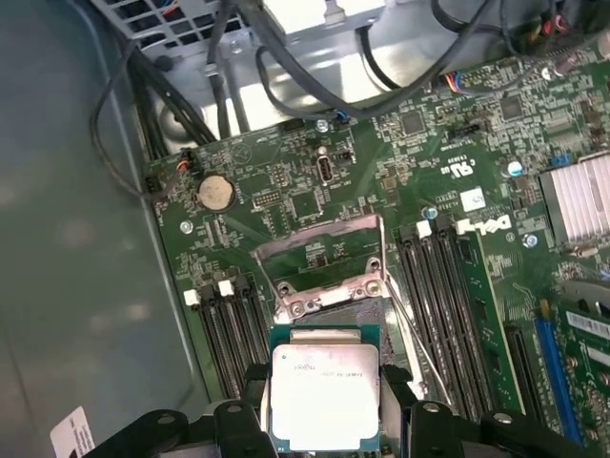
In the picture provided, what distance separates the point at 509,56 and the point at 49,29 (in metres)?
0.247

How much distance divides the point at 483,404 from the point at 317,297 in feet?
0.402

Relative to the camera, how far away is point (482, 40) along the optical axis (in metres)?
0.232

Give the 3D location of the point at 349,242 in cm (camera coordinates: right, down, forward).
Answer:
(2.7, 0.5, 22.8)

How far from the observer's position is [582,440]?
0.708ft

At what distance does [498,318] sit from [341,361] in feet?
0.325

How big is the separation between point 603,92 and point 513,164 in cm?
7.3

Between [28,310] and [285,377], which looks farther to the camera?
[285,377]

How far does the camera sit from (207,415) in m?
0.106

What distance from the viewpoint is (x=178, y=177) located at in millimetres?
229

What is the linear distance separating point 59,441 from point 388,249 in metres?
0.177

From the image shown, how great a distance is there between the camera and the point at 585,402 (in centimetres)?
20.3

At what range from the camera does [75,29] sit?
20.0 cm

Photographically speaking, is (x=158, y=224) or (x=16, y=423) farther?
(x=158, y=224)

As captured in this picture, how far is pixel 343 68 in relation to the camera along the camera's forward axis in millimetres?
237

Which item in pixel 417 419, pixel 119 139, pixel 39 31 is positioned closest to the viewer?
pixel 417 419

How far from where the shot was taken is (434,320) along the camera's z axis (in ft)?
0.743

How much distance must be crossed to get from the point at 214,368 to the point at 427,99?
8.14 inches

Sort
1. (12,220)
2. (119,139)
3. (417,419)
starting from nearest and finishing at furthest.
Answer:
(417,419) < (12,220) < (119,139)

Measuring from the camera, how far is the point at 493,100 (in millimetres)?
223

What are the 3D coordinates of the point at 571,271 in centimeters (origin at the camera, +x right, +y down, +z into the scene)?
(16.1, 2.3, 22.6)

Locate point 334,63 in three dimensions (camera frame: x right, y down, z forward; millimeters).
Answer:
(18, -108, 237)
